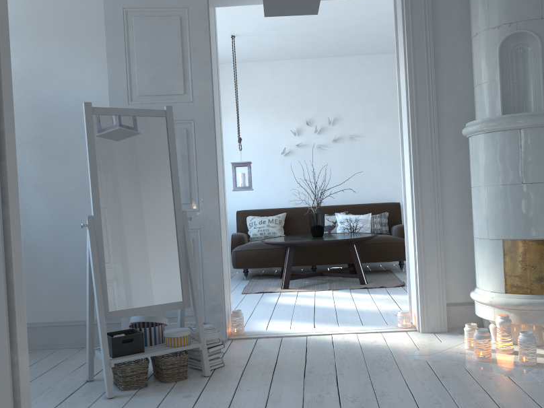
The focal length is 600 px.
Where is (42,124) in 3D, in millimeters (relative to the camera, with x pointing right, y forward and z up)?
(-1567, 4145, 544)

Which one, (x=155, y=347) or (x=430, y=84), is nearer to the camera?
(x=155, y=347)

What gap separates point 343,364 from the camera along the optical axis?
3.27 metres

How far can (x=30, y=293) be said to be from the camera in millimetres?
4158

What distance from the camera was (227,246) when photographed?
431 centimetres

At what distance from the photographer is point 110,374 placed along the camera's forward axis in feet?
9.73

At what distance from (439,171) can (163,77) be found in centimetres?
193

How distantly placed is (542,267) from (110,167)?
8.01 ft

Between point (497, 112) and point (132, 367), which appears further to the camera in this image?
point (497, 112)

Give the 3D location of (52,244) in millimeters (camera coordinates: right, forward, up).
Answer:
(-1497, 4143, -279)

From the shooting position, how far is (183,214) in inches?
133

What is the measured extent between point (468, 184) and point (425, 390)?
5.42 feet

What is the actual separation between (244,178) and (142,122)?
338cm

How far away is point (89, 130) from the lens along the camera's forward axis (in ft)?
10.4

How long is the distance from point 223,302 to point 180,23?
1857mm

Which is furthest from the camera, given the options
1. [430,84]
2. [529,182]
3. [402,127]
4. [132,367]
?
[402,127]

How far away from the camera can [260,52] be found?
297 inches

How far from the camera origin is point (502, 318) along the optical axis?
3.29 meters

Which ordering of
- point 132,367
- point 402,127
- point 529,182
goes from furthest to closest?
point 402,127 > point 529,182 > point 132,367

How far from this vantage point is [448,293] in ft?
13.0

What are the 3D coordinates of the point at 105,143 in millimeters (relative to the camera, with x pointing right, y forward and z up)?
(-883, 3207, 323)

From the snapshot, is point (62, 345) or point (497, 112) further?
point (62, 345)

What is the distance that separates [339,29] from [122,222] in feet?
14.3
